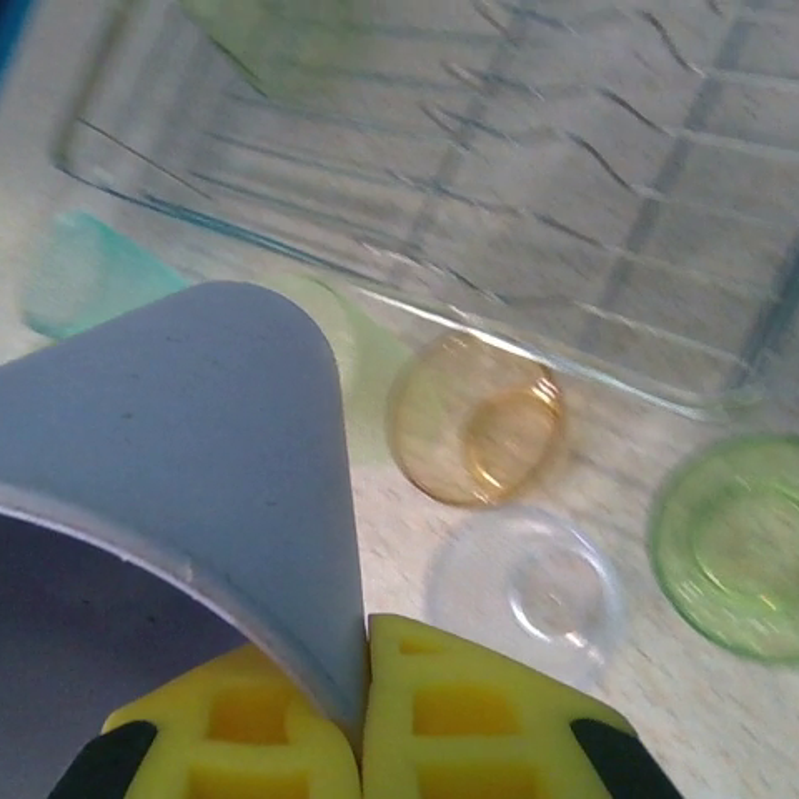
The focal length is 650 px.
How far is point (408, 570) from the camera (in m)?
0.348
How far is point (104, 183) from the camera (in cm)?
54.2
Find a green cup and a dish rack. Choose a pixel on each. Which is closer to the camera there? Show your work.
Green cup: at (766, 541), depth ≈ 27.4 cm
Dish rack: at (483, 183), depth ≈ 37.2 cm
Depths: 27.4 < 37.2
Closer: green cup
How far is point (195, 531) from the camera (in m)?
0.060
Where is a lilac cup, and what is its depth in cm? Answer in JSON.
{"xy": [133, 450], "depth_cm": 6.8}
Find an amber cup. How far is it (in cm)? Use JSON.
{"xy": [478, 416], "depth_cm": 34.5}
